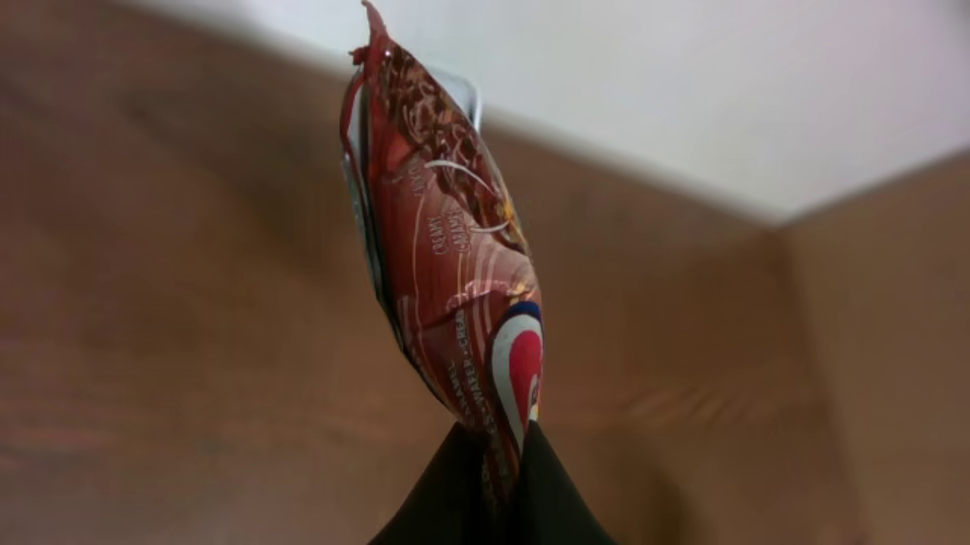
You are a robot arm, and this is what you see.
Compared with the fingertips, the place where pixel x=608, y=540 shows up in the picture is lower.
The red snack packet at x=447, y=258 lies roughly 4 cm from the fingertips.
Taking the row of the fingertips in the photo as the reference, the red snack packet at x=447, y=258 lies above it.
